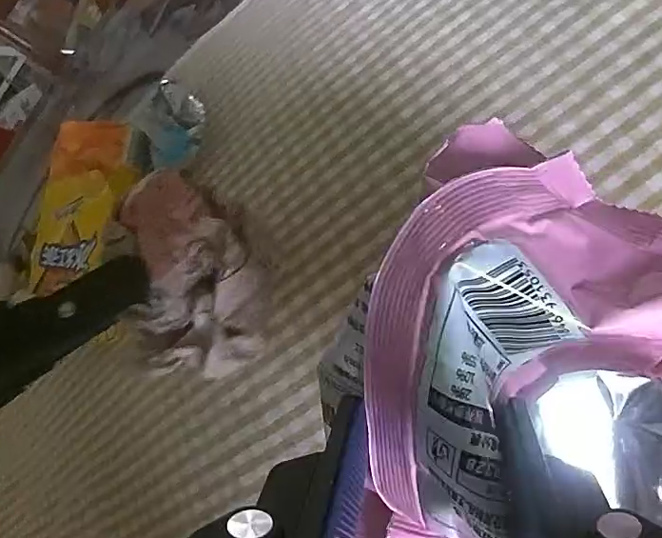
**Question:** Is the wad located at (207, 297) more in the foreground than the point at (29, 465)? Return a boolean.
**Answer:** true

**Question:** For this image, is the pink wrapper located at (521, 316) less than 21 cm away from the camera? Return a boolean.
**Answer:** true

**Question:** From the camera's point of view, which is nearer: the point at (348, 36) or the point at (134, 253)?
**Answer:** the point at (134, 253)

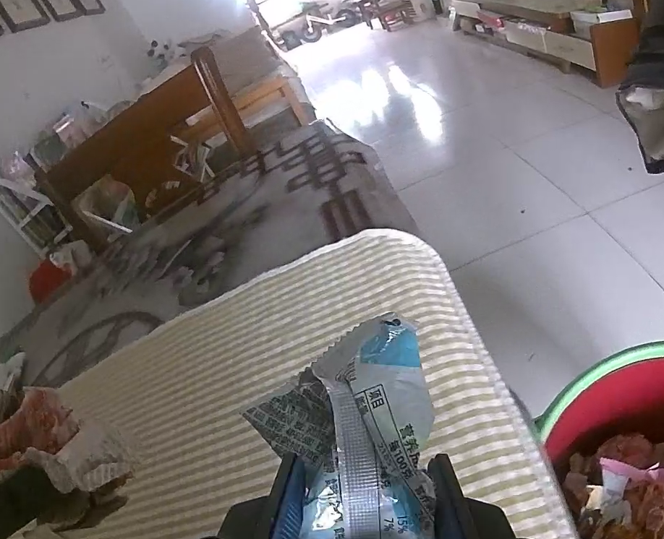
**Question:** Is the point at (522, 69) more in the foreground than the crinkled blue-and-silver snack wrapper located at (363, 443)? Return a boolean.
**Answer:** false

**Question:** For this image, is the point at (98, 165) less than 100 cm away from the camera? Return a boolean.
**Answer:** true

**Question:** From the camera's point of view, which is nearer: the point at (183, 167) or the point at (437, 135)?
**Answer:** the point at (183, 167)

